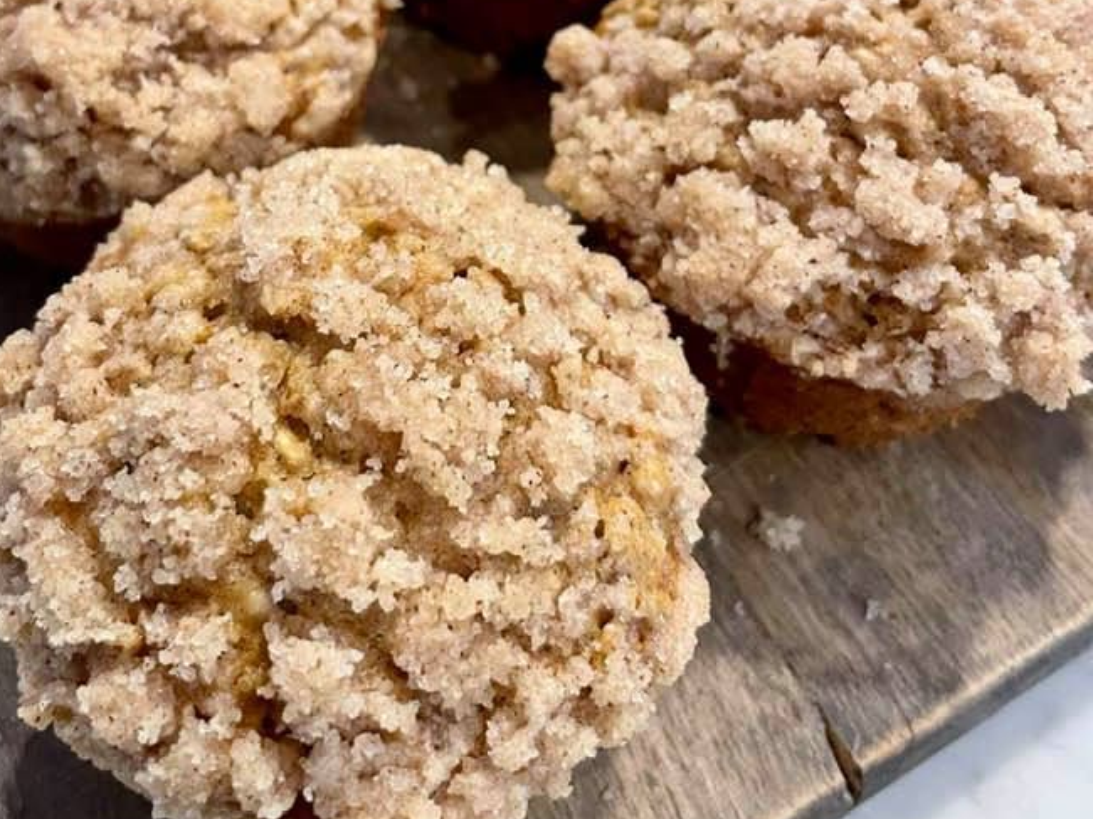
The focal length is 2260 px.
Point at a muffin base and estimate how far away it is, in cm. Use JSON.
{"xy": [804, 397], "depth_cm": 29.7}
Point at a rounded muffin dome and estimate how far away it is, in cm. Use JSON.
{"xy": [347, 505], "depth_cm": 24.3}
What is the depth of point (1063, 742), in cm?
30.2
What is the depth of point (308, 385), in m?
0.25
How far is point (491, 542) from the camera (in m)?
0.25
